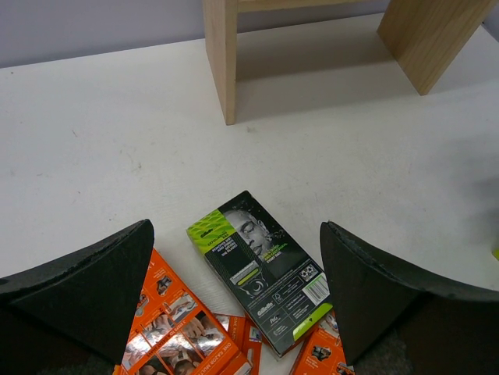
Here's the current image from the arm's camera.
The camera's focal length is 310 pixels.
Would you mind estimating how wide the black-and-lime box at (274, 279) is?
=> 3.7 in
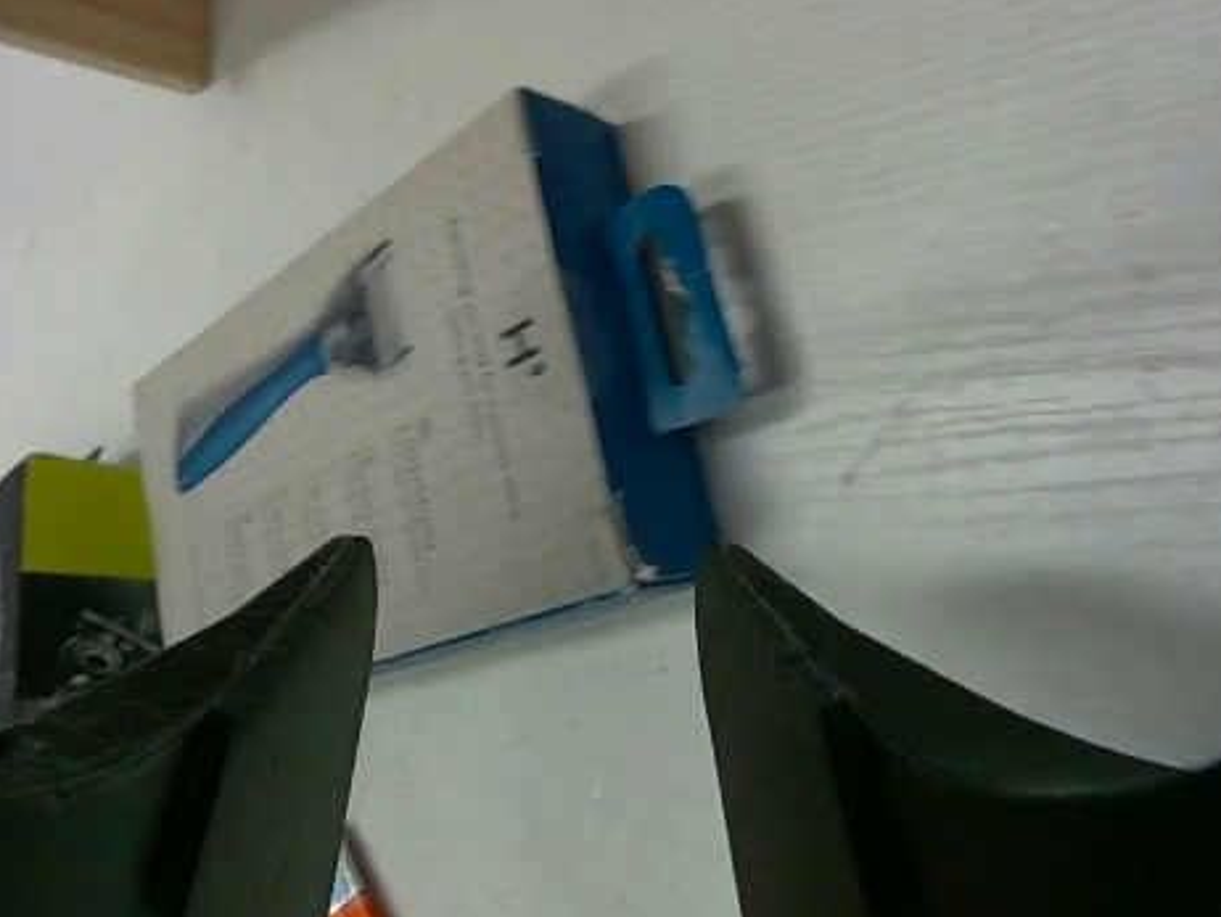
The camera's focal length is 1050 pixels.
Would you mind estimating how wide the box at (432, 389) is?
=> 4.2 in
